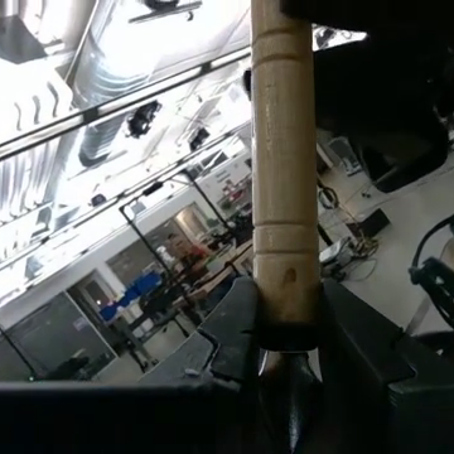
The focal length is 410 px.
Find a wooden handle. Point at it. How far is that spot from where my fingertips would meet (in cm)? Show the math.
Where the fingertips would meet: at (296, 302), depth ~ 11.0 cm
Wooden handle: at (285, 191), depth ~ 9.6 cm
Ahead = object depth - fingertip depth = 9.6 - 11.0 = -1.4 cm
Right of the fingertips ~ -0.4 cm
Down from the fingertips ~ -2.8 cm
Total distance = sqrt(ahead**2 + right**2 + down**2) = sqrt((-1.4)**2 + (-0.4)**2 + (-2.8)**2) = 3.2 cm
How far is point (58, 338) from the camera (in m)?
4.470
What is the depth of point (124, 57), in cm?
316.7
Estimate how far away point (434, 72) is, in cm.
15.9
